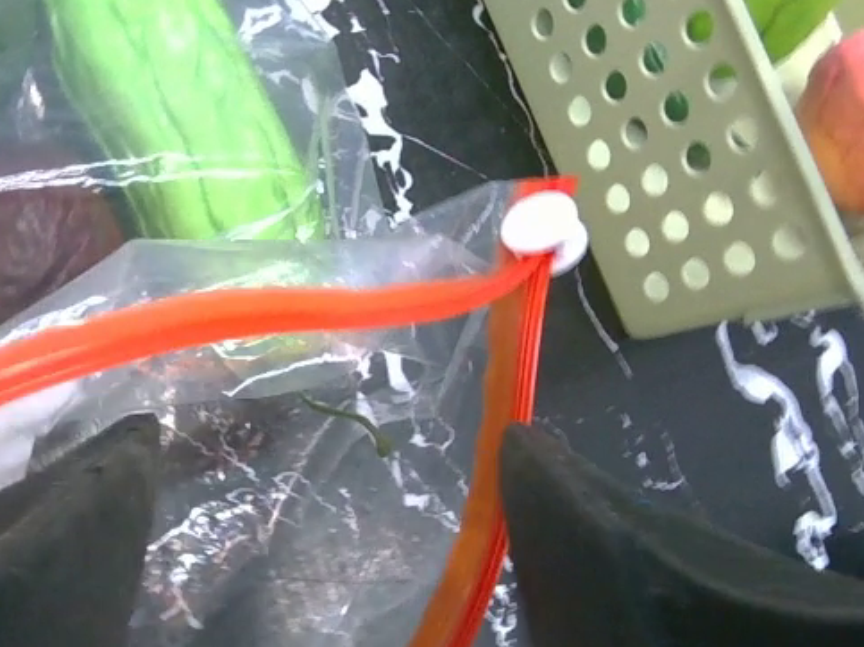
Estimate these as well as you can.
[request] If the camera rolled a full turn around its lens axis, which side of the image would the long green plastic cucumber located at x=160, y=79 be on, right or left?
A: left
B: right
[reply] A: left
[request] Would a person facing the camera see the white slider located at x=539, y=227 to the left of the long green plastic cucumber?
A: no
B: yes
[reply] B: yes
